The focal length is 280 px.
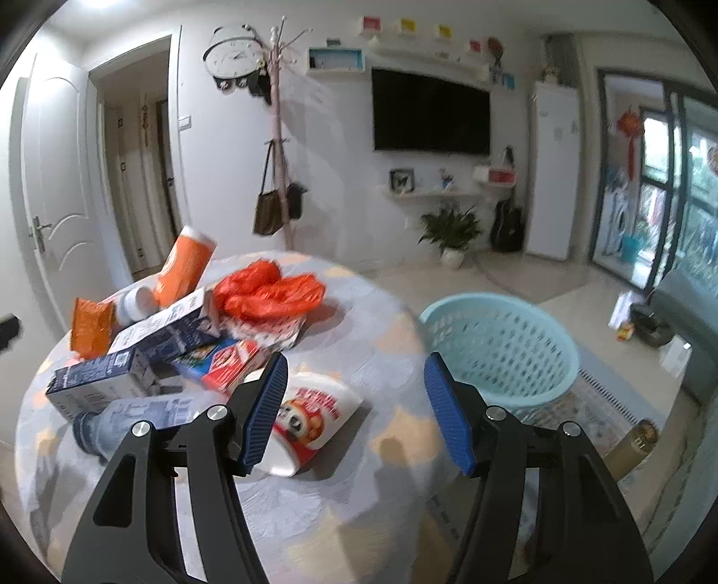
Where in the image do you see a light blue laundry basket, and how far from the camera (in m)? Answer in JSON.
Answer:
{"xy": [502, 346], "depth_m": 0.485}

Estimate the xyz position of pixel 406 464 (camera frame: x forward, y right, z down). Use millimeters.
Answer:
(152, 31, 111)

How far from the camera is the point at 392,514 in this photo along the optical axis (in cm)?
12.3

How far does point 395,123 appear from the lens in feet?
5.29

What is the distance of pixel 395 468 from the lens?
5.88 inches

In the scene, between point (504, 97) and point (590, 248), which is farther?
point (590, 248)

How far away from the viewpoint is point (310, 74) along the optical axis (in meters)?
1.35

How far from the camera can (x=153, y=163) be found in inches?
86.18

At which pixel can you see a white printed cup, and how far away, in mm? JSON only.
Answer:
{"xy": [313, 418], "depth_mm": 156}

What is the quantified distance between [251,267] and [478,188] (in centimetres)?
228.4

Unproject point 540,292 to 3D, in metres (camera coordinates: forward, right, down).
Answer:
(1.720, 1.336, 0.001)

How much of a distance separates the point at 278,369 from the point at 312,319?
18.8cm

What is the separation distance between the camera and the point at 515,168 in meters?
2.10

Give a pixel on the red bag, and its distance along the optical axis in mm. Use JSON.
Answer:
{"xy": [269, 292], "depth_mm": 267}

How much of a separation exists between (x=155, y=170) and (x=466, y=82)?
323.9 cm

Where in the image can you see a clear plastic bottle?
[134,418]

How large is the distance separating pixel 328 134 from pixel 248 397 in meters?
1.84

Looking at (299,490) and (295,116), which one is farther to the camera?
(295,116)

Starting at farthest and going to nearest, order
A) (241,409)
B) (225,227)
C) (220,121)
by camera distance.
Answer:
(225,227) > (220,121) > (241,409)

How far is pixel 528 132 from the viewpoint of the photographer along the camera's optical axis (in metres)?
1.97

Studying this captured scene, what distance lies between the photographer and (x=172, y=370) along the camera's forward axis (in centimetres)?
22.2
